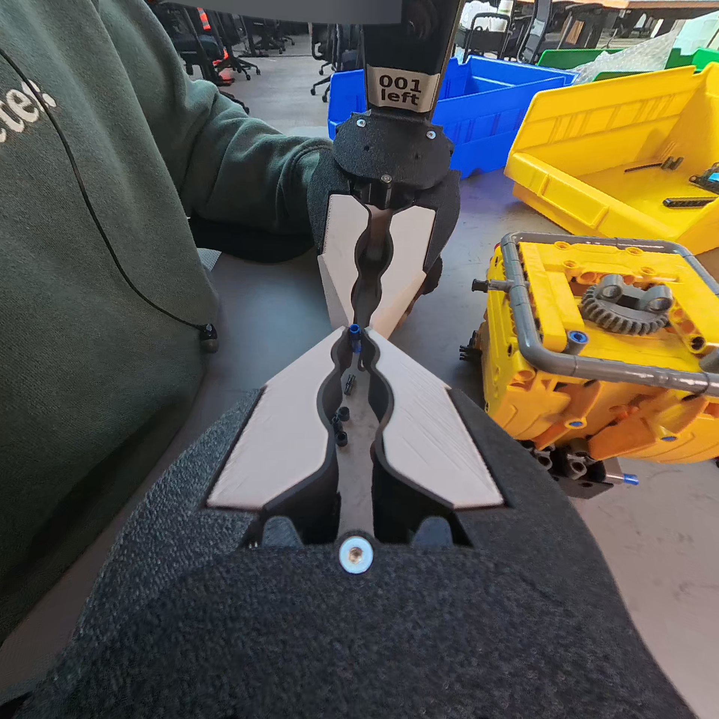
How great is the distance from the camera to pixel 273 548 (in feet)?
0.171

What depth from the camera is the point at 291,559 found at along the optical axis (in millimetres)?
51

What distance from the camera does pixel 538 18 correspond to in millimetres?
2380

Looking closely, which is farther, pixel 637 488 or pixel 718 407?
pixel 637 488

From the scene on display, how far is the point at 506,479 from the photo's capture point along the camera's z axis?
6.8 centimetres

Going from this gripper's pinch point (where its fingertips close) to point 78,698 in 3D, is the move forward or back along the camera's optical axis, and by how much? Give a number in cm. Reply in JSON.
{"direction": "back", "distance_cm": 11.5}

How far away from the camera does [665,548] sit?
0.157 meters

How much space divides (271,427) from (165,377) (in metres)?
0.167

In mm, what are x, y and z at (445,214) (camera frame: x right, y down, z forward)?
(50, -85, 177)

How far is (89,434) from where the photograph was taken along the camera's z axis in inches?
6.46

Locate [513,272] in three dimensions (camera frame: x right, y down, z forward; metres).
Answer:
(0.071, -0.040, 0.139)

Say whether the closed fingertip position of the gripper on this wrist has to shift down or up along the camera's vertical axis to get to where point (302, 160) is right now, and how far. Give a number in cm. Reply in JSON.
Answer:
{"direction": "up", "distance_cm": 16.6}

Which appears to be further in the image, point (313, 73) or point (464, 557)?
point (313, 73)

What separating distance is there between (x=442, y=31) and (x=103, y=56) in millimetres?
208

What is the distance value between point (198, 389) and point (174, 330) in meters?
0.046

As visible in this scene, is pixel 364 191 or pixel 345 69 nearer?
pixel 364 191

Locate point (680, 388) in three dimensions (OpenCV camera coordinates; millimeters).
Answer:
(107, 10, 100)

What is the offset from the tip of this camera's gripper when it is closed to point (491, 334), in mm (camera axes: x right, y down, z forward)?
(67, 2, 2)

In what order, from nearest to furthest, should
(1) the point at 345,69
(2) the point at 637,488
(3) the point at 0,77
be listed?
(3) the point at 0,77 < (2) the point at 637,488 < (1) the point at 345,69

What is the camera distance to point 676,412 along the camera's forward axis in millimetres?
111

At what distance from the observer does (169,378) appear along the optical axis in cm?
20.9

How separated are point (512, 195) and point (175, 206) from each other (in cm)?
41.0

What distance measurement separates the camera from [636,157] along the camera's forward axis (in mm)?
440

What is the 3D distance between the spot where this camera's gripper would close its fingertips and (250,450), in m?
0.090

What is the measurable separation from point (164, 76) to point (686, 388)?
0.408m

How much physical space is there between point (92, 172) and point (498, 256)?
232mm

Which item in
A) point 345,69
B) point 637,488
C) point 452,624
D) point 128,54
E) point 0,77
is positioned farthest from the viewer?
point 345,69
